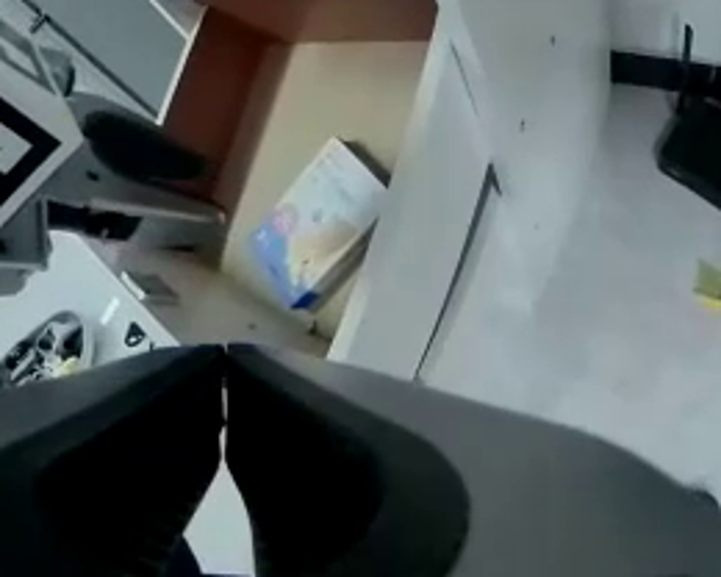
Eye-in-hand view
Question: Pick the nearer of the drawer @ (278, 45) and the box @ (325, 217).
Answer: The box

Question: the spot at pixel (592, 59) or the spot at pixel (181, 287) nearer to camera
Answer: The spot at pixel (181, 287)

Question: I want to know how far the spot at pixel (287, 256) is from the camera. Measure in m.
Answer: Roughly 0.380 meters

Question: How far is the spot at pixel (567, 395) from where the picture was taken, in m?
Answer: Roughly 0.693 meters

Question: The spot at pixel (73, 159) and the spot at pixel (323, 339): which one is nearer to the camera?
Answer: The spot at pixel (73, 159)

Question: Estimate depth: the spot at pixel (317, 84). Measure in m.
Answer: Roughly 0.389 meters

